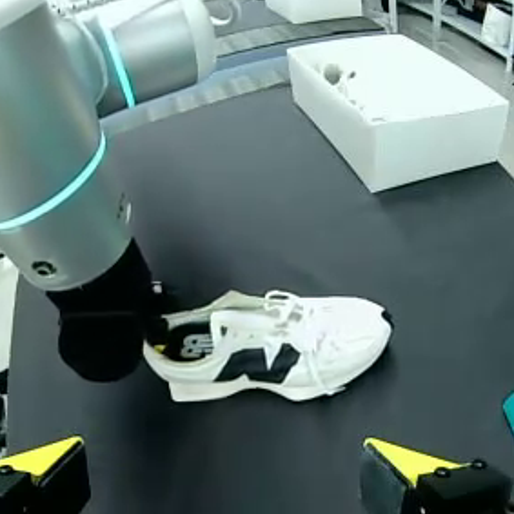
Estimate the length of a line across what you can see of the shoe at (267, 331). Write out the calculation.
Actual span ≈ 10.7 cm
Edges: (267, 293), (267, 389)
Span in pixels = 389 - 293 = 96 px
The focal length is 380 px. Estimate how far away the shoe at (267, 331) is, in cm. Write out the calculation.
Distance = focal length · actual span / span in pixels = 380 · 10.7 / 96 = 42.4 cm
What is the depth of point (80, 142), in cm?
17.6
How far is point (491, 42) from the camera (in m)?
2.088
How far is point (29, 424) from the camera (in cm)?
50.6
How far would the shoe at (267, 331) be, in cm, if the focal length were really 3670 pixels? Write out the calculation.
Distance = focal length · actual span / span in pixels = 3670 · 10.7 / 96 = 409.1 cm
